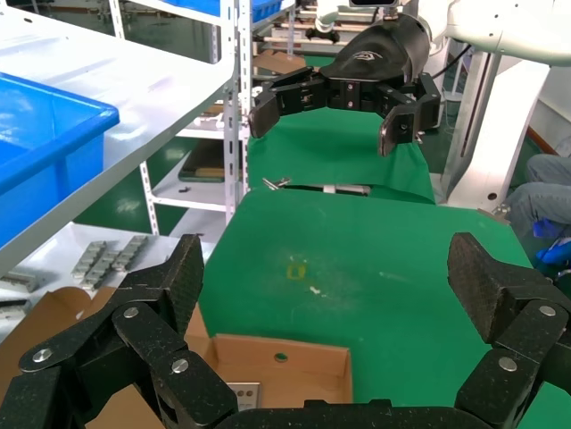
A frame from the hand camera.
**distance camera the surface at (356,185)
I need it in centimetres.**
Approximately 131.0 centimetres.

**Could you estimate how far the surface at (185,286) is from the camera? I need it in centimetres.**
The depth is 13.5 centimetres.

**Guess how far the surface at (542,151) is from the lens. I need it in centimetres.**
Somewhere near 309.7 centimetres.

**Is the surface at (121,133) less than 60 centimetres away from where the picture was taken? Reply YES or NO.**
YES

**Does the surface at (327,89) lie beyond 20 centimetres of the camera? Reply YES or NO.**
YES

